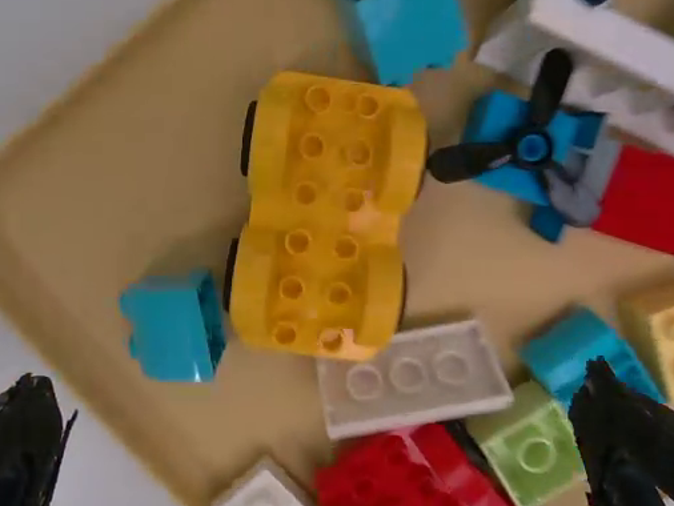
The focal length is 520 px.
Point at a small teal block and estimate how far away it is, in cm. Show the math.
Location: (175, 328)
Edge pixels: (130, 335), (223, 322)
Size in the image = sqrt((223 - 130)**2 + (335 - 322)**2) = 94 px
Actual size ~ 3.4 cm
Distance from the camera = focal length * actual size / size in the image = 520 * 3.4 / 94 = 18.8 cm
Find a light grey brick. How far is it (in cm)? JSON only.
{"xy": [416, 380], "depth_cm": 19.1}
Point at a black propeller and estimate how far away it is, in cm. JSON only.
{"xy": [532, 145], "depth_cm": 17.6}
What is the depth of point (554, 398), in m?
0.190
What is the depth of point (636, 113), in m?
0.184
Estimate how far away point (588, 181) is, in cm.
18.4
